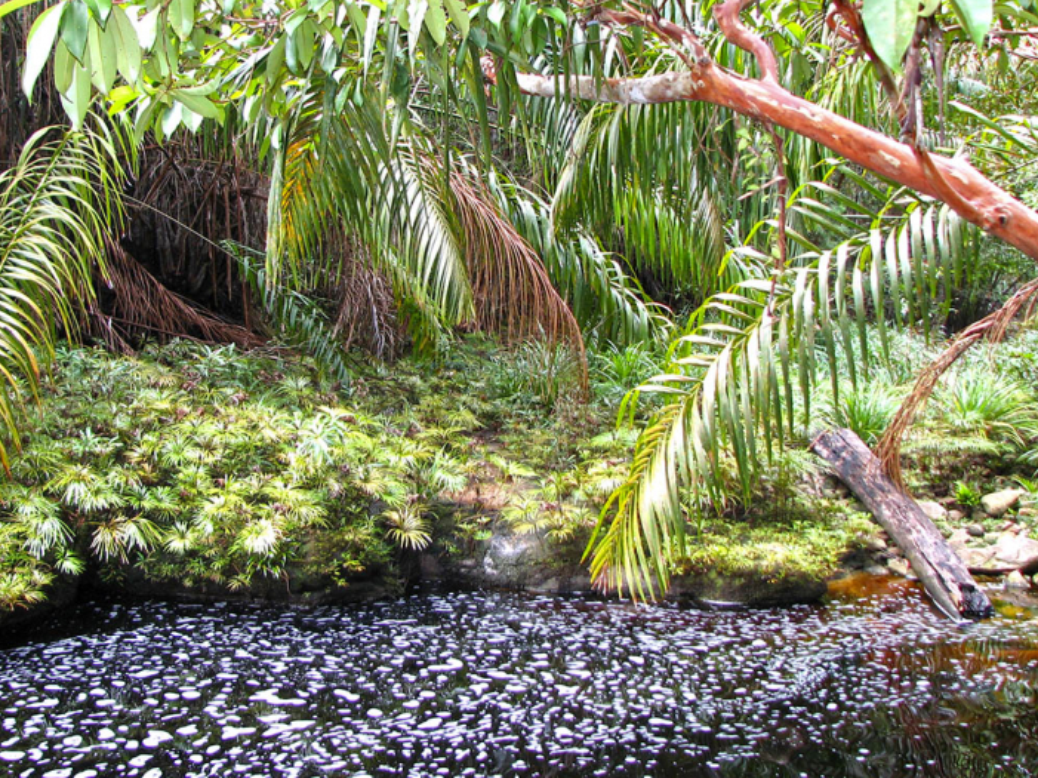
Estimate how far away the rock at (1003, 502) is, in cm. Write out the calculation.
Edge pixels: (980, 503), (1025, 491)
True size ≈ 28.7 cm
Size in the image = sqrt((1025 - 980)^2 + (503 - 491)^2) = 47 px
Focal length ≈ 820 px
Distance = focal length * true size / size in the image = 820 * 28.7 / 47 = 500.7 cm
